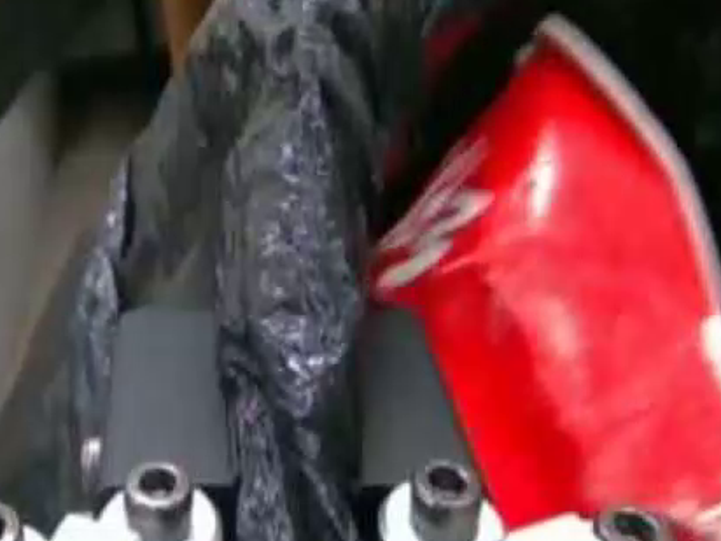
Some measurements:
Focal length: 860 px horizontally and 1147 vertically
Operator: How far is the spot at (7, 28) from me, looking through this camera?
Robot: roughly 87.1 cm
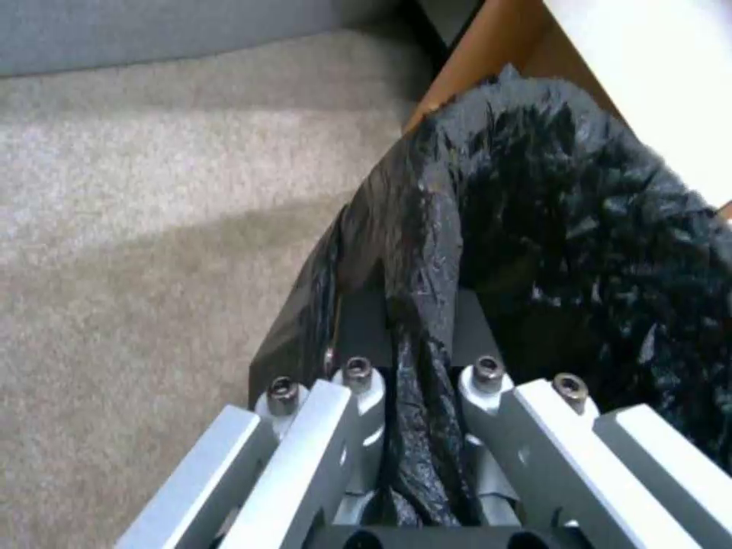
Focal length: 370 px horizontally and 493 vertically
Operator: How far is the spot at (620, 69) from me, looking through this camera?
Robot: roughly 49.5 cm
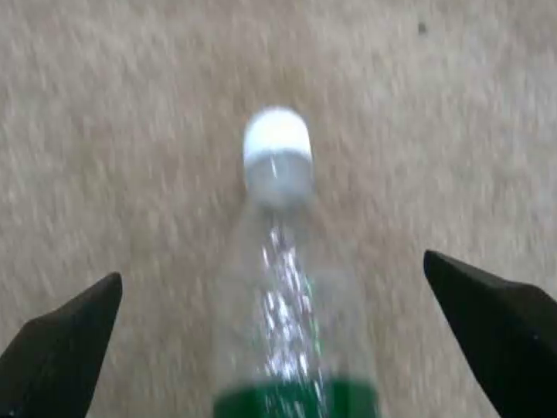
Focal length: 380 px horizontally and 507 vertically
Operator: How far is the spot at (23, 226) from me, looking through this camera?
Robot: roughly 14.9 cm
